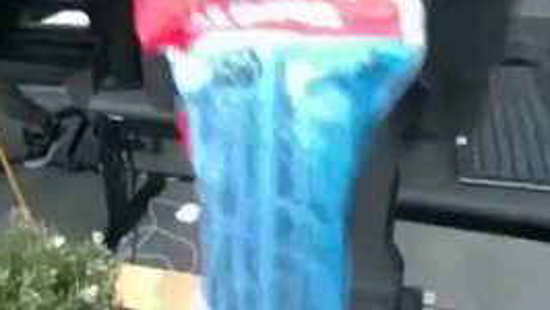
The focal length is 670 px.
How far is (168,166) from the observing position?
3.048 metres

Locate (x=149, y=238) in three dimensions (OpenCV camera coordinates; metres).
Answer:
(-0.484, 0.321, 2.517)

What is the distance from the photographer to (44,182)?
2951mm

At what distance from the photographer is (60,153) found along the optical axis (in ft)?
9.992

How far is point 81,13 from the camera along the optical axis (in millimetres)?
187

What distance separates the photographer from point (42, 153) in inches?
120.46

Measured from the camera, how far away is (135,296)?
0.803 m

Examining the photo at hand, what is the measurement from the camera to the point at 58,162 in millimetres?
3057

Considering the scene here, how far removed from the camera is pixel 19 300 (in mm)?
499

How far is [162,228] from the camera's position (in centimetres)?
259.9

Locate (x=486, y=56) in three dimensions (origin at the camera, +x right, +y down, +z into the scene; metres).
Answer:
(0.045, -0.021, 0.154)
